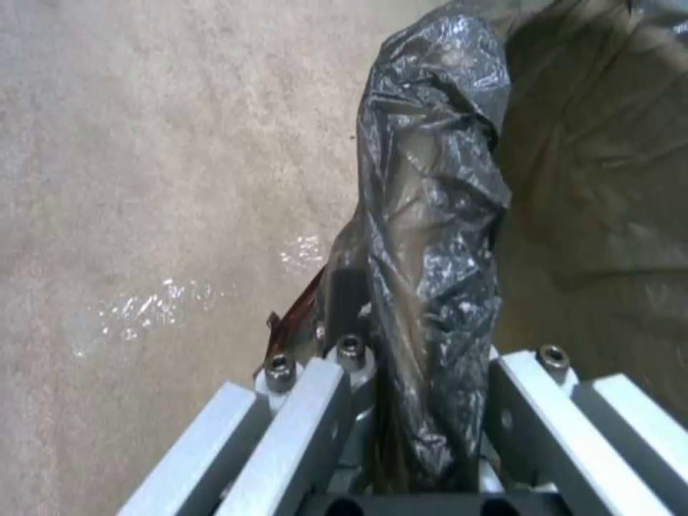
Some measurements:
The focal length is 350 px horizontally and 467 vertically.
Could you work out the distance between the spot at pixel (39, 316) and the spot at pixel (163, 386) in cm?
14.3 cm.
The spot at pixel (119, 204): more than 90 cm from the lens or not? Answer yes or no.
No.
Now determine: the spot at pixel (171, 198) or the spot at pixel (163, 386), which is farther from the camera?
The spot at pixel (171, 198).
